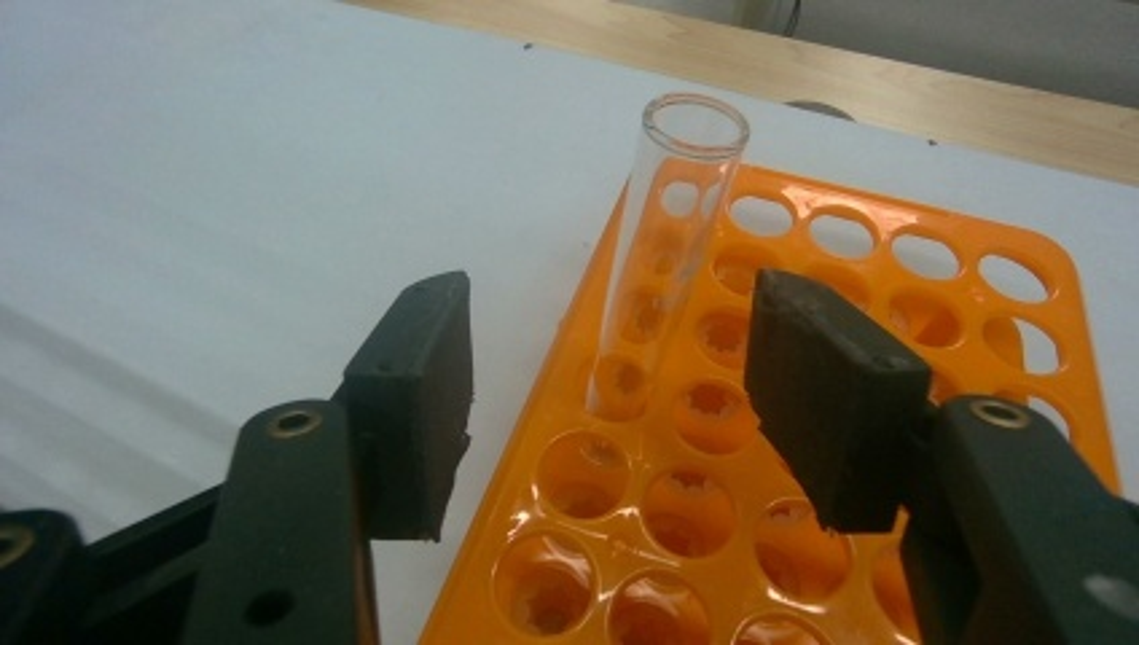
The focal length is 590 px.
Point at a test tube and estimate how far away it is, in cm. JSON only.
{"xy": [694, 127], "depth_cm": 8.6}
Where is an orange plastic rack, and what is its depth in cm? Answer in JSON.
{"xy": [646, 538], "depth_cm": 11.5}
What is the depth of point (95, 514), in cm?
16.5
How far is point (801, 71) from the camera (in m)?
0.332
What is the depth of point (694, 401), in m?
0.134
